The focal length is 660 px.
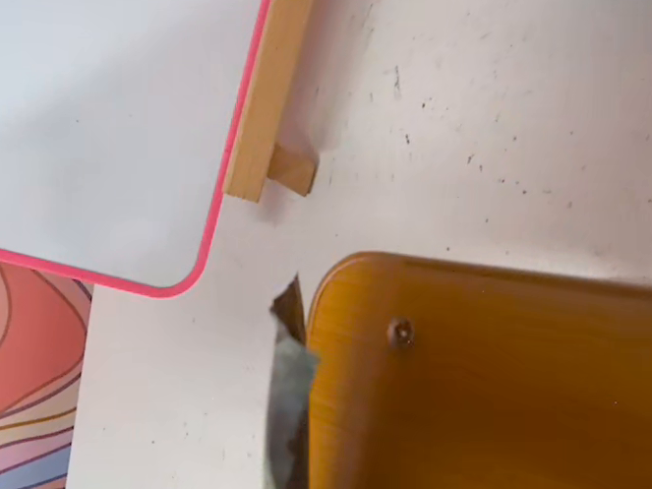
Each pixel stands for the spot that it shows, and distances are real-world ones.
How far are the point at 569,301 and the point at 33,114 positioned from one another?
0.292 metres

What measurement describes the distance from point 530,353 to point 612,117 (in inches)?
6.98

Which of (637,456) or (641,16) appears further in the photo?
(641,16)

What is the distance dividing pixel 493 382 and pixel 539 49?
0.677 ft

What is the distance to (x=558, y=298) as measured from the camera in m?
0.125

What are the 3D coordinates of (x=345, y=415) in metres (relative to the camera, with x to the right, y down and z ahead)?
(0.004, 0.039, 0.157)

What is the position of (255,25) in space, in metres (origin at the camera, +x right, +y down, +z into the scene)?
(-0.039, -0.105, 0.362)

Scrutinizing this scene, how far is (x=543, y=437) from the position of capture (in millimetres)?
122

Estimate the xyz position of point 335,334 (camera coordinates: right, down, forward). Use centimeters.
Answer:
(0.2, 2.1, 16.3)

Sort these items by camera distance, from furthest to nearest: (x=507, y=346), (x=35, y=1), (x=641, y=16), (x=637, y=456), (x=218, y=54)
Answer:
1. (x=218, y=54)
2. (x=35, y=1)
3. (x=641, y=16)
4. (x=507, y=346)
5. (x=637, y=456)

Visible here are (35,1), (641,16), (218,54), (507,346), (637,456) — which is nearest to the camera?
(637,456)

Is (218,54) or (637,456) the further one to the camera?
(218,54)

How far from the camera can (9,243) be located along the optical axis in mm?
338

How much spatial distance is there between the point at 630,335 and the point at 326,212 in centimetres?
27.4

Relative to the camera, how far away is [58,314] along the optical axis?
605 mm

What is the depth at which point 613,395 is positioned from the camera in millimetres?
114

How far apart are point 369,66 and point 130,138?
133 mm

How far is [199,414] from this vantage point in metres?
0.444

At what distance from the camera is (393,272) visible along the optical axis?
154 mm

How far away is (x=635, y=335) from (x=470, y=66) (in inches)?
9.15

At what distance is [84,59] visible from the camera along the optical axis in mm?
335

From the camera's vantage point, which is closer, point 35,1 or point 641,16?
point 641,16

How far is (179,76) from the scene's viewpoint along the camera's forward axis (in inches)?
13.89
